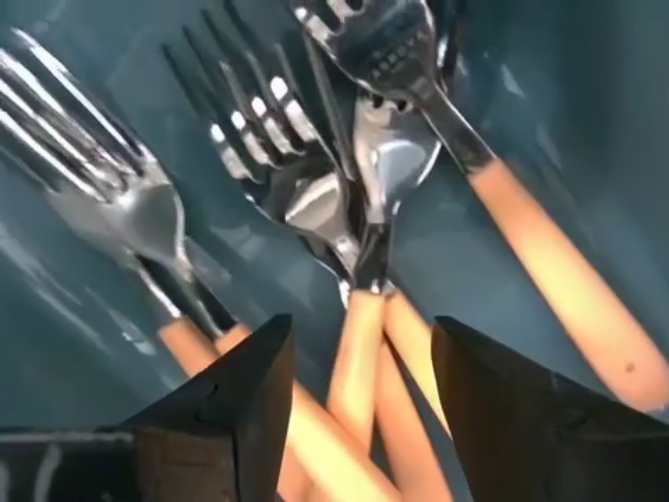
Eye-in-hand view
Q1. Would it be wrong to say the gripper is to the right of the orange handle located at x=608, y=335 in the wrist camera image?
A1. Yes.

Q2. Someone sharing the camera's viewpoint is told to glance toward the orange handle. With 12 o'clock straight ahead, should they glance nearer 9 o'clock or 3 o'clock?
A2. 3 o'clock.

